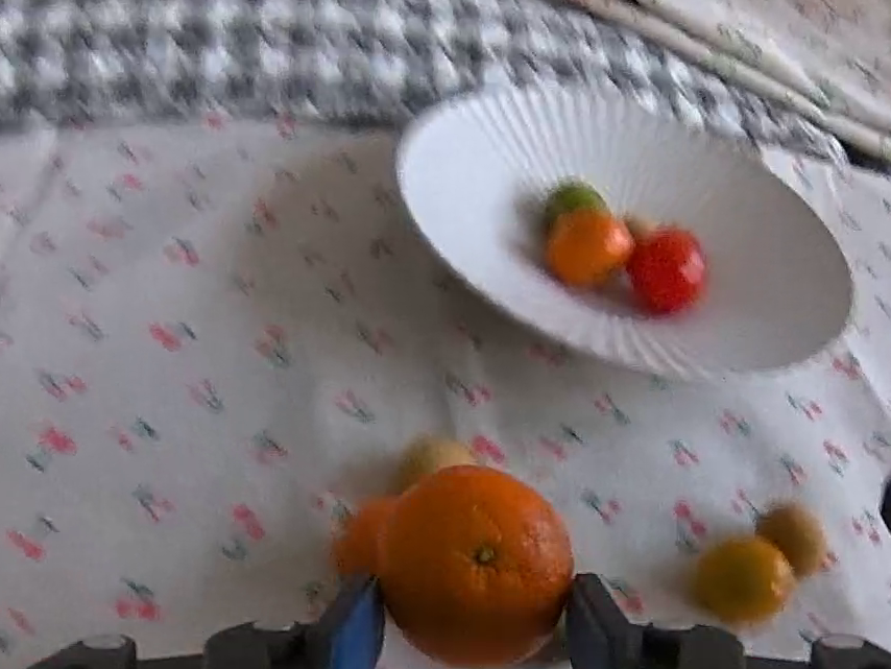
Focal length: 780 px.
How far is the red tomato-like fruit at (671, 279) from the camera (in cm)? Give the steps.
Physical size: about 3.6 cm
Edges: (654, 230), (682, 309)
Size in pixels = sqrt((682 - 654)^2 + (309 - 230)^2) = 84 px
Depth = focal length * physical size / size in pixels = 780 * 3.6 / 84 = 33.4 cm
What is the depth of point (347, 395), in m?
0.281
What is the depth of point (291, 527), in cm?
24.3
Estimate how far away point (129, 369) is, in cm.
27.3
